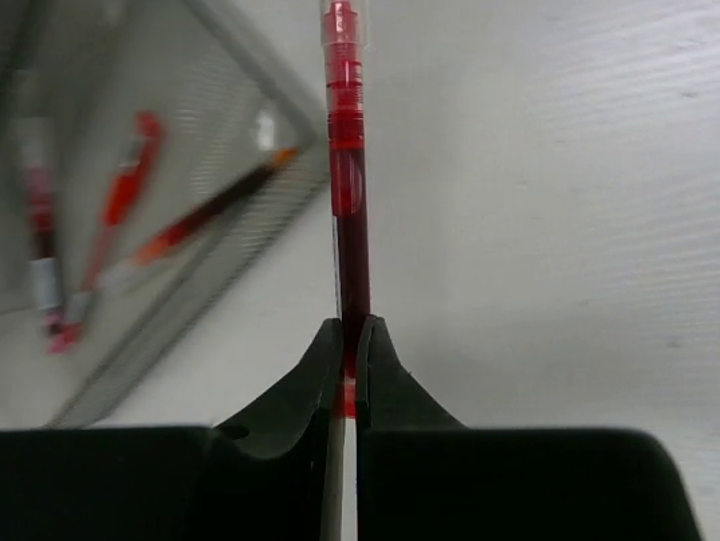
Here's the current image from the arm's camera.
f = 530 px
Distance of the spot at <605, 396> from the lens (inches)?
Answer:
8.1 in
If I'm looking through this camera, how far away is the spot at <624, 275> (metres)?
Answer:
0.198 m
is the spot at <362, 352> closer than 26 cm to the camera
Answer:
Yes
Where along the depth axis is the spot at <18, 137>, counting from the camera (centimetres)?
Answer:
33.7 cm
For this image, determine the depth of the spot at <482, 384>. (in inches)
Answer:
8.9 in
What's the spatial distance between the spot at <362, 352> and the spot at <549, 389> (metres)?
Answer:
0.131 m
